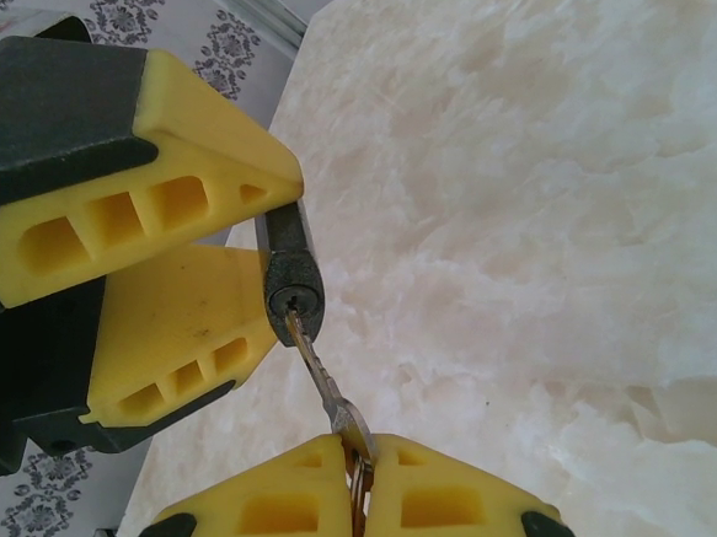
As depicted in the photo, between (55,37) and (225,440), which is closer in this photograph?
(55,37)

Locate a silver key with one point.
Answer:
[327, 391]

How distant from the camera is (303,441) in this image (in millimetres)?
346

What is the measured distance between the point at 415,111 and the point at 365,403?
9.27 inches

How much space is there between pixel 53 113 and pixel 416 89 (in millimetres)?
365

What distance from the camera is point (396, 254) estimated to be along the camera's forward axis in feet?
1.14

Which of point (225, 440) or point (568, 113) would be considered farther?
point (225, 440)

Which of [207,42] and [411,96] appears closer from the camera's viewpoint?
[411,96]

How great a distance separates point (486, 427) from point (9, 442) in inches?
7.94

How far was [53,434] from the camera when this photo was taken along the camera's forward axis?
11.2 centimetres

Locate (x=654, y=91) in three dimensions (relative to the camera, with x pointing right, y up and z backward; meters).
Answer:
(0.147, 0.088, -0.243)

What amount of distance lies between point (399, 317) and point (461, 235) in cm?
6.7

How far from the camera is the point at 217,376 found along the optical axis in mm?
128

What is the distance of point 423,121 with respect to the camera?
15.08 inches

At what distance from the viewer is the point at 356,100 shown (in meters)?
0.48

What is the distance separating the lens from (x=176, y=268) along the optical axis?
0.14 meters

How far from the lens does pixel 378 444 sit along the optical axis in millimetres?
84

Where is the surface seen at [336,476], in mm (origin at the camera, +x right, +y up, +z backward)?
(-3, -32, -73)
